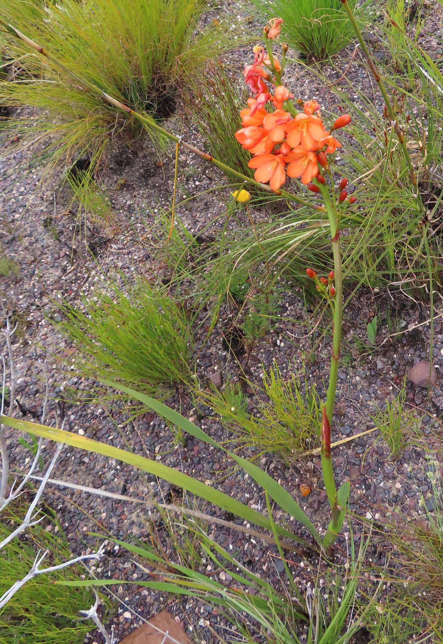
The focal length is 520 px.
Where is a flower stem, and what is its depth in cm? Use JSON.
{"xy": [335, 362], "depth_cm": 40.5}
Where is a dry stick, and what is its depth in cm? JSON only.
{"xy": [169, 506], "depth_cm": 47.4}
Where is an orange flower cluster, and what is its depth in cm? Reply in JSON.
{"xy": [283, 130], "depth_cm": 39.3}
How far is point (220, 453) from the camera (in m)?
0.67
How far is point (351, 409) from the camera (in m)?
0.65
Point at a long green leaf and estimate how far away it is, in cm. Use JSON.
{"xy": [243, 463], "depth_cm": 45.3}
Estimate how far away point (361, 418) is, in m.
0.64
